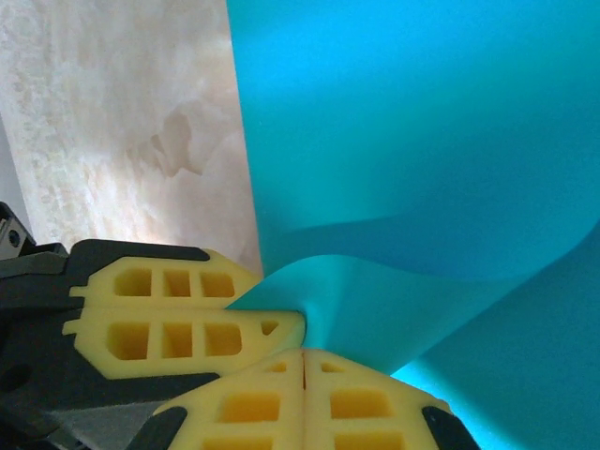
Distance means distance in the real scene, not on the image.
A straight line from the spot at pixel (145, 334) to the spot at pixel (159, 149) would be 10.4 cm long.
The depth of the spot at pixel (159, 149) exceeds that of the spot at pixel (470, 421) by 8.7 cm.
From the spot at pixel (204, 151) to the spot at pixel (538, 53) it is 11.4 cm.
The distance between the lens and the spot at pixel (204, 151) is 14.5 cm.
